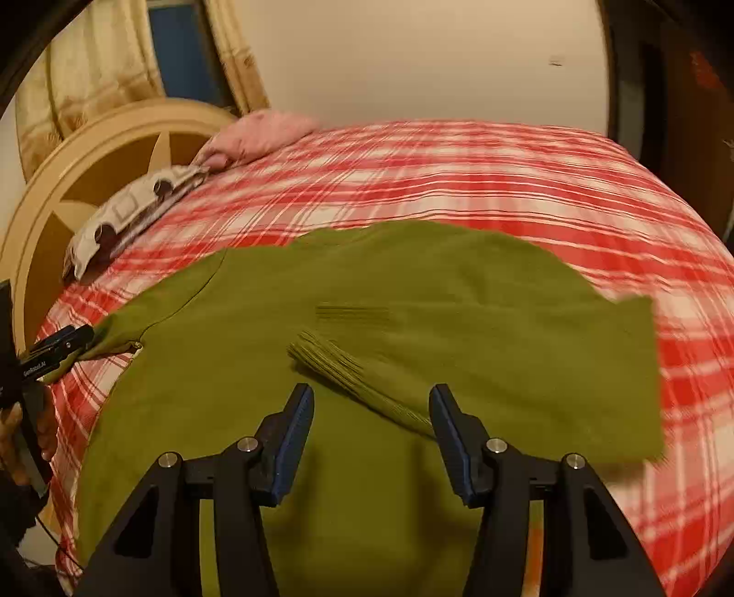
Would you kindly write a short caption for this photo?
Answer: A robotic gripper reaches towards a green long-sleeved garment laid out on a bed.
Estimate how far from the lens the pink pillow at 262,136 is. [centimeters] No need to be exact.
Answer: around 89 cm
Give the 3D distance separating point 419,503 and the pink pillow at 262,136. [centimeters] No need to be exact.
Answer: around 120 cm
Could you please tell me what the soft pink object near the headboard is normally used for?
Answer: It looks like a pillow, which is normally used to support the head while resting or sleeping.
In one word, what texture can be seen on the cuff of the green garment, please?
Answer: Ribbed
